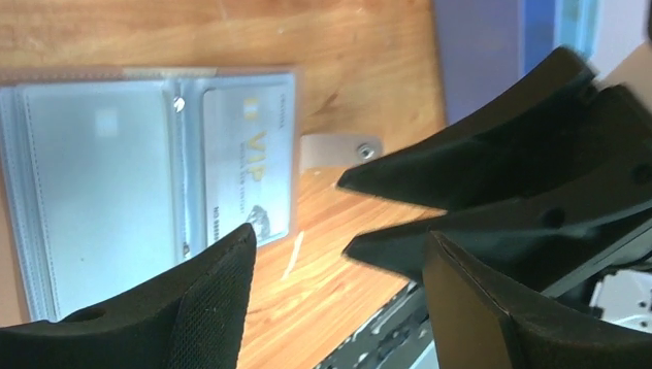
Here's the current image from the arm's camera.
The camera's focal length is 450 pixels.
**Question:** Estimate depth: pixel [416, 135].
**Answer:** Approx. 37.5 cm.

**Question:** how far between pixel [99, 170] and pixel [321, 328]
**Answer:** Approx. 22.1 cm.

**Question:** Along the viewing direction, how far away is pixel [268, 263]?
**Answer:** Approx. 27.8 cm.

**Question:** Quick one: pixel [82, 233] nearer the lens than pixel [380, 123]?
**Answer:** Yes.

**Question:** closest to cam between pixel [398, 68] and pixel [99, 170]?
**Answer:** Pixel [99, 170].

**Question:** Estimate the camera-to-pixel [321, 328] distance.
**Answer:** Approx. 34.1 cm.

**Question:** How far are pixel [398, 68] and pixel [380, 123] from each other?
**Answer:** Approx. 4.4 cm.

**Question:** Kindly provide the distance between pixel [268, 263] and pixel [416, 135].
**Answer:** Approx. 17.3 cm.

